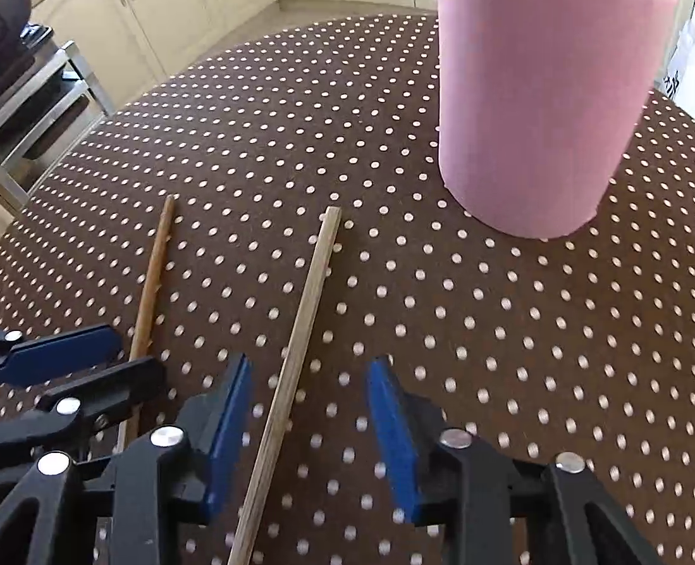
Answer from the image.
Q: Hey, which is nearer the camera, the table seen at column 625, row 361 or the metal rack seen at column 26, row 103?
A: table
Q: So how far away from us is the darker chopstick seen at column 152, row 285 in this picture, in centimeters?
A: 15.7
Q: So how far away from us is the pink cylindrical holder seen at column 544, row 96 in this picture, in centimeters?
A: 9.5
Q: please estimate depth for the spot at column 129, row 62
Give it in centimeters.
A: 119.1
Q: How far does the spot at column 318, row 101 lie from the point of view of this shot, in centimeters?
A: 20.3
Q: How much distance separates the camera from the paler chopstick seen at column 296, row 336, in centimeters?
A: 13.6
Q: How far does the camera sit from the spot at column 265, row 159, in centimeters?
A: 18.6
